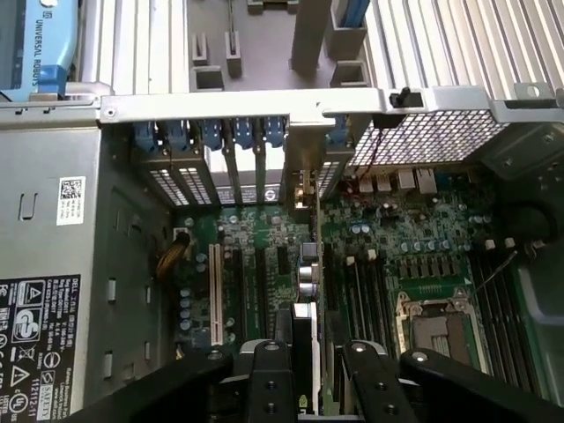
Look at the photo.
Find the depth of the surface at (201, 355). Give it in cm. Use a full sentence. The surface at (201, 355) sits 10.0cm from the camera.
Checking: how far is the motherboard at (414, 238) from my camera right now (cm)? Use a full sentence. From the viewpoint of this photo, the motherboard at (414, 238) is 33.6cm away.
How much distance separates the camera from the surface at (55, 33) (cm)? Use a full sentence. The camera is separated from the surface at (55, 33) by 36.4cm.
